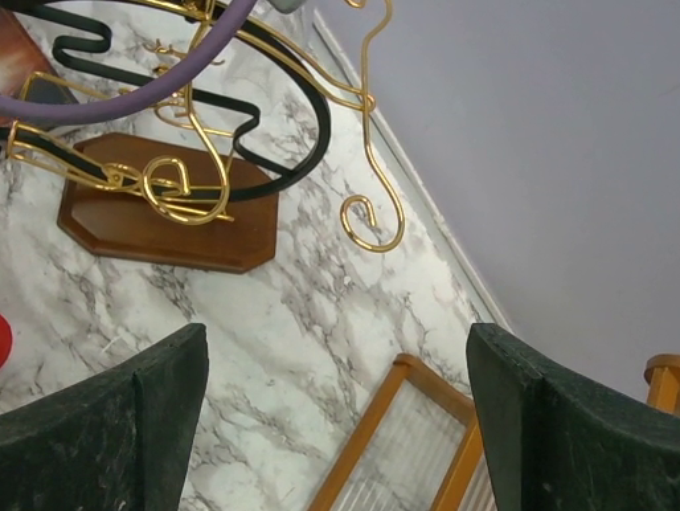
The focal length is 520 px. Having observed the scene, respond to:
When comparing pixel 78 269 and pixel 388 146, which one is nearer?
pixel 78 269

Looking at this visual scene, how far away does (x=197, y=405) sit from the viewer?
0.450ft

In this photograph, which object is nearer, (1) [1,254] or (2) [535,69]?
(1) [1,254]

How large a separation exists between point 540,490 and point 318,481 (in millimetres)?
478

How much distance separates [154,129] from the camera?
592mm

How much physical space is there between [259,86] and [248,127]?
27.0cm

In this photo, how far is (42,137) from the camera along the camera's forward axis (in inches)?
17.96

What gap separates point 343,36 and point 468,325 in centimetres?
43.5

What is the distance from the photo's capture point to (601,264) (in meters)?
0.56

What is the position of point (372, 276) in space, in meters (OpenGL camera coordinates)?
(0.040, -0.025, -0.637)

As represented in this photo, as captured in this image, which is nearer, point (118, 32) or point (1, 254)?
point (1, 254)

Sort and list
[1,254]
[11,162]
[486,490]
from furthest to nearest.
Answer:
[486,490] > [11,162] > [1,254]

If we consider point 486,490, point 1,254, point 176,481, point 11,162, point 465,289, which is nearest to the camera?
point 176,481

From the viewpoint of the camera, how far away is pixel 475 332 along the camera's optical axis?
13.9 centimetres

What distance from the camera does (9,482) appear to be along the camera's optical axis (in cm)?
6.4

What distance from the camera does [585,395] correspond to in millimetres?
88

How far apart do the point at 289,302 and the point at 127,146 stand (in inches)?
9.40

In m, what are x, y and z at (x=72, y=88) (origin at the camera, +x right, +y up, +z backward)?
(-0.276, 0.172, -0.548)

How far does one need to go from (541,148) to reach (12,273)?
544 mm

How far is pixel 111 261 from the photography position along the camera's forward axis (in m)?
0.53

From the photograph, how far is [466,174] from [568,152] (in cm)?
14.5

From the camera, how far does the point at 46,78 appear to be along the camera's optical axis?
0.54 meters

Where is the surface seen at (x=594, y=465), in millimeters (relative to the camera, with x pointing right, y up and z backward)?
(35, -29, -70)
